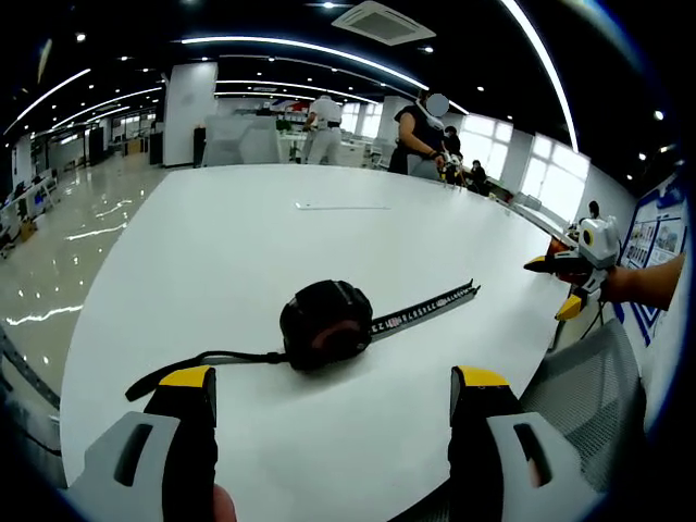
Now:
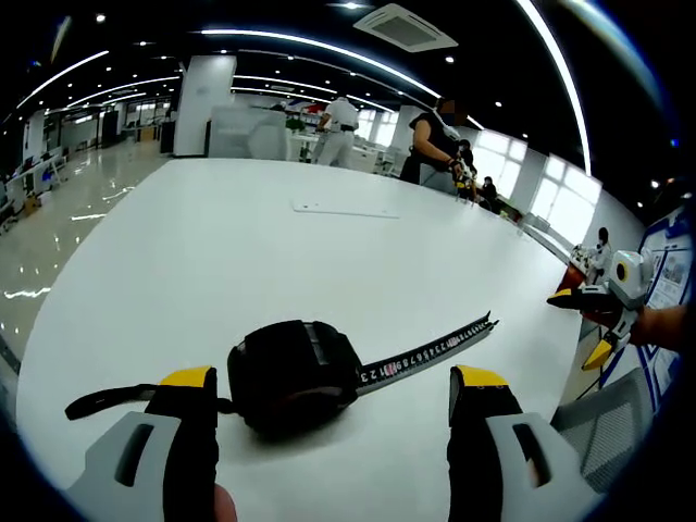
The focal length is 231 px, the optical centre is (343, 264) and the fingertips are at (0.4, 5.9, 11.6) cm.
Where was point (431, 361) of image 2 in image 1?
[424, 317]
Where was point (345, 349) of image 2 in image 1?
[362, 297]
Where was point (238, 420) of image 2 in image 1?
[285, 367]
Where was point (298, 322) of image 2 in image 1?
[329, 281]
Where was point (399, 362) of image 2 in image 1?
[399, 317]
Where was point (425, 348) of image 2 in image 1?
[419, 307]
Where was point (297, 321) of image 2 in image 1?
[328, 280]
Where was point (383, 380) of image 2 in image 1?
[389, 330]
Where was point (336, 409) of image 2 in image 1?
[356, 349]
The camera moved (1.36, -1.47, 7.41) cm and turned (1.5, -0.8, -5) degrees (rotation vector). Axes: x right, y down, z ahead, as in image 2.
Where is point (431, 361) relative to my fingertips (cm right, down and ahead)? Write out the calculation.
In image 1: (424, 317)
Lens distortion: too large to triangulate
Depth ≈ 22.2 cm
Right of the camera ≈ 9.5 cm
Down from the camera ≈ 10.6 cm
From the fingertips = (right, down, depth) - fingertips = (9.5, 10.6, 22.2) - (0.4, 5.9, 11.6) = (9.1, 4.7, 10.6) cm
If I closed now, would that point be between the fingertips? no
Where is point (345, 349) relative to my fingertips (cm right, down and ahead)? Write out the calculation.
In image 1: (362, 297)
Lens distortion: too large to triangulate
Depth ≈ 12.8 cm
Right of the camera ≈ 0.1 cm
Down from the camera ≈ 5.0 cm
From the fingertips = (right, down, depth) - fingertips = (0.1, 5.0, 12.8) - (0.4, 5.9, 11.6) = (-0.3, -0.9, 1.2) cm
If I closed now, would that point be between the fingertips? maybe
